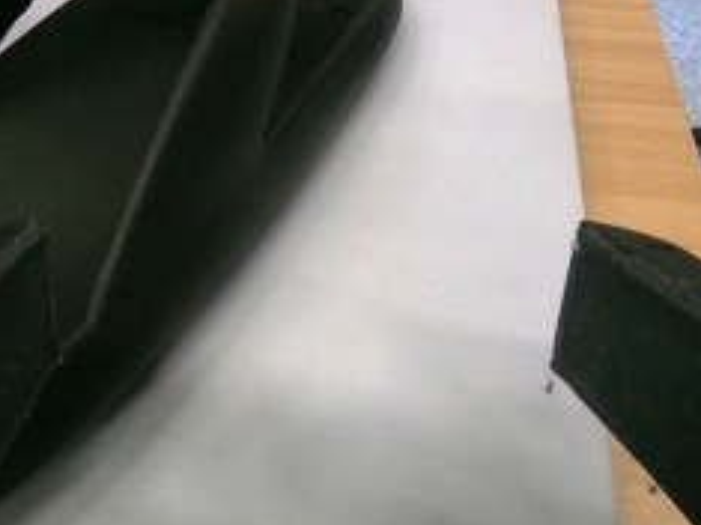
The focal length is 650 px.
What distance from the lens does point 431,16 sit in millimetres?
265

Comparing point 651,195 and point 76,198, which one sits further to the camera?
point 651,195

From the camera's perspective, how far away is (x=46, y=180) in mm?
155

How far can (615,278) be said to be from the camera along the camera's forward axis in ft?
0.304

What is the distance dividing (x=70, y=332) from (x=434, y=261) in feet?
0.306

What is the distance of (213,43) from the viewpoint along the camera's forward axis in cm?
14.2

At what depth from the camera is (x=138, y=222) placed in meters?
0.127

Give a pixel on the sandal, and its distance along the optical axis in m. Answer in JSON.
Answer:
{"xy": [102, 150], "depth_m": 0.165}

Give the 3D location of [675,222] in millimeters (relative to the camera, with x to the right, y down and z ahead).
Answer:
(95, -13, 212)

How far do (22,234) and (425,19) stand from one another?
8.60 inches

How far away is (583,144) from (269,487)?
167 mm

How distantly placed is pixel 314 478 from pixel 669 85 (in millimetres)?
215

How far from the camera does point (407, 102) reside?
0.729 feet

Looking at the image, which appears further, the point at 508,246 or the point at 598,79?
the point at 598,79

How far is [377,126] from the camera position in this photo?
212mm

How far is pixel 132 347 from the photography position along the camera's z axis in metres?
0.127

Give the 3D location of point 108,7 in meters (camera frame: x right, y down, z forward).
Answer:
(-0.085, -0.091, 0.215)

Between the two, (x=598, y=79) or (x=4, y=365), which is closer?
(x=4, y=365)
